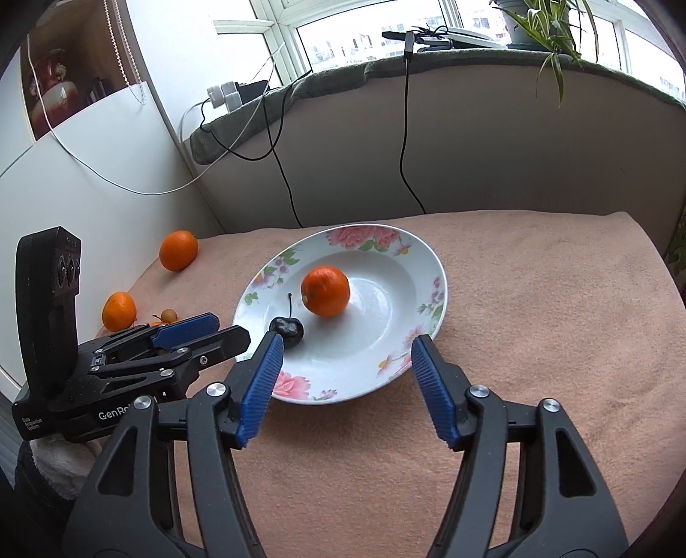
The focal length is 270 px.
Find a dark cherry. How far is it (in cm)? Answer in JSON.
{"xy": [287, 331], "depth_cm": 19.5}
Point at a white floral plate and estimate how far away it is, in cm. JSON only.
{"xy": [429, 266], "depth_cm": 19.7}
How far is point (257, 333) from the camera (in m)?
0.212
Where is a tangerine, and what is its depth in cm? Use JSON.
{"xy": [326, 291], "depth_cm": 20.4}
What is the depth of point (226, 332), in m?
0.150
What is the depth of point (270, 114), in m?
0.383
